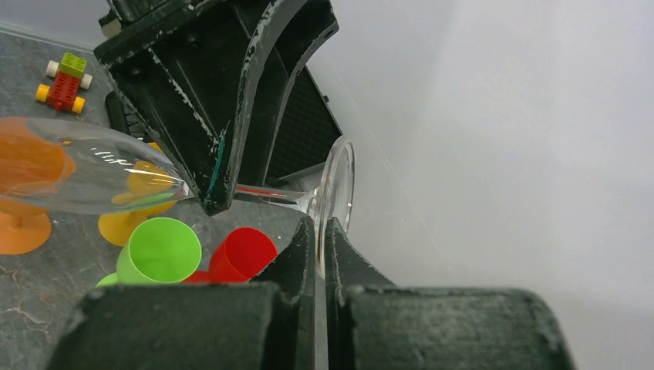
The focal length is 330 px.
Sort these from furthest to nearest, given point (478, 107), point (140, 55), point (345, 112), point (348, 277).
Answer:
point (345, 112) → point (478, 107) → point (140, 55) → point (348, 277)

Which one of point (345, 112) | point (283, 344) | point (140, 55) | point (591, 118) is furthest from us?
point (345, 112)

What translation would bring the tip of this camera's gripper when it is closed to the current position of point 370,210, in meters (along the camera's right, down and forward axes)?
(0.111, 0.043, 0.662)

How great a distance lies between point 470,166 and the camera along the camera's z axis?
2.196 feet

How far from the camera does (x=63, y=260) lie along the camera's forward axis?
0.45 m

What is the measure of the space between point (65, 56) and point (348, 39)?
0.59m

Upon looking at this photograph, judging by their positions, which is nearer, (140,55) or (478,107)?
(140,55)

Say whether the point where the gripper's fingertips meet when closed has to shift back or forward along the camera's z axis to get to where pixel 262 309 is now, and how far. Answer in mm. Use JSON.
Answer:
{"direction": "back", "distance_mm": 116}

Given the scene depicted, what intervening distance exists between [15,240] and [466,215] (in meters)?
0.73

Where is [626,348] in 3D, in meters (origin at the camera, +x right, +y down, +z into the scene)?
(0.479, 0.259, 0.527)

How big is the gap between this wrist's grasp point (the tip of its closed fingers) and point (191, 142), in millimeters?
72

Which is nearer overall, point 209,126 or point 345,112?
point 209,126

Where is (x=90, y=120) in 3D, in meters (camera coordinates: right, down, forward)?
(-0.419, -0.117, 0.589)

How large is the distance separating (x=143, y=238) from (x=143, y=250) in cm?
3.0

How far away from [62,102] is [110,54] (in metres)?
0.55

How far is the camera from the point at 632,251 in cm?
52.1

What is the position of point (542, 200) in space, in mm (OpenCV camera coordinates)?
(390, 25, 594)

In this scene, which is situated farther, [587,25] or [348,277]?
[587,25]

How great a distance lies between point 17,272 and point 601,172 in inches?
33.84

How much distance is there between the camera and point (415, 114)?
73.8cm

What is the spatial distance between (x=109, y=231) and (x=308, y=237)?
0.51 m

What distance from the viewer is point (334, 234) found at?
11.7 centimetres

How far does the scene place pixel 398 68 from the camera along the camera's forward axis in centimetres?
76.0

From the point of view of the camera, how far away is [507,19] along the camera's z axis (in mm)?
620

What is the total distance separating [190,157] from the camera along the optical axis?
0.515ft

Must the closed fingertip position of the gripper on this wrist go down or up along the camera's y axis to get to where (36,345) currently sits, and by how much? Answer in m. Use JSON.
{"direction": "down", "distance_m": 0.172}

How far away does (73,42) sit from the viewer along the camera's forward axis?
0.69 metres
